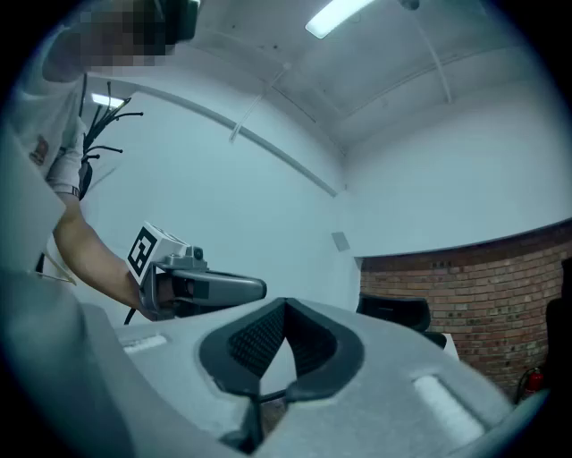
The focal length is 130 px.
Q1. Please determine whether pixel column 341, row 139 is closer to the camera than pixel column 349, row 238. True or false?
A1. False.

Q2. Does pixel column 281, row 234 lie farther from the camera than pixel column 328, row 292? True or false?
A2. False.

Q3. Which of the two, pixel column 353, row 295 or pixel column 311, row 126, is further from the camera?
A3. Pixel column 311, row 126.

Q4. Looking at this photo, what's the depth of pixel column 304, row 155 in meters?
A4. 1.39m.

